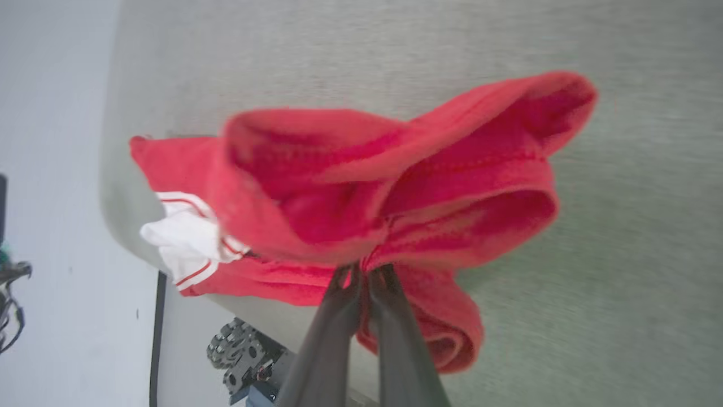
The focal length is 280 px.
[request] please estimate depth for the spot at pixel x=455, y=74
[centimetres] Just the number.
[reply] 16.7
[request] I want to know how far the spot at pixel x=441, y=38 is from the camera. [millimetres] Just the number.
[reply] 172
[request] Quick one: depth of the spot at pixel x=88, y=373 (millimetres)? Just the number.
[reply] 804
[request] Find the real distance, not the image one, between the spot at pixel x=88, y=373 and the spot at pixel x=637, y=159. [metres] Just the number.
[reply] 1.283
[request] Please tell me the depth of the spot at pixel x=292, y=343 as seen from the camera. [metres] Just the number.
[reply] 0.278
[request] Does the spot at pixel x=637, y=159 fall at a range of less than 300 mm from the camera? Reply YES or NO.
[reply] YES
